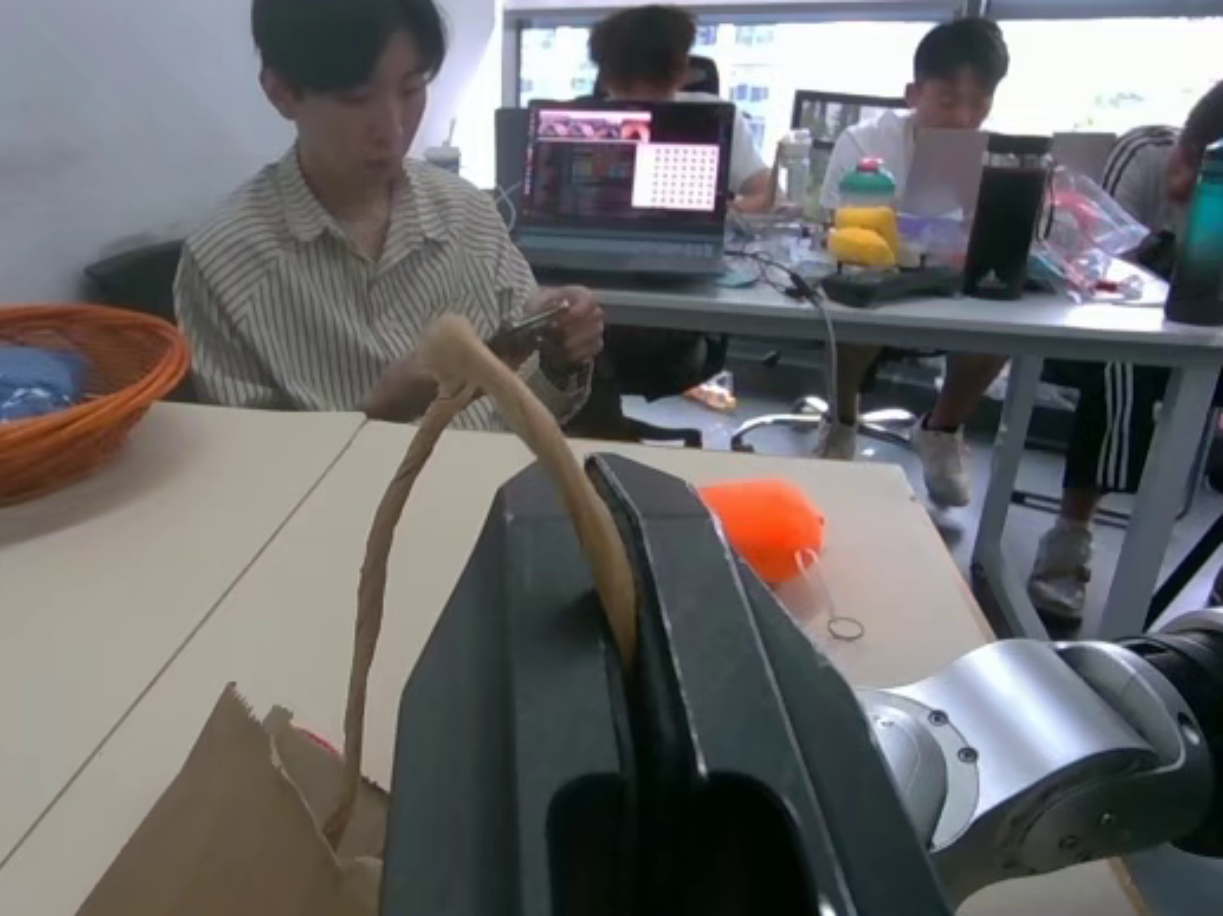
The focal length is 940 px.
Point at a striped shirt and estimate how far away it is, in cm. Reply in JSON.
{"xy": [296, 323], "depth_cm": 93.8}
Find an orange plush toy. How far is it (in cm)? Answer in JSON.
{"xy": [769, 519], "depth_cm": 54.9}
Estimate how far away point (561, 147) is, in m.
1.403
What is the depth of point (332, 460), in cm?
73.2
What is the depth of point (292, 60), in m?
0.873
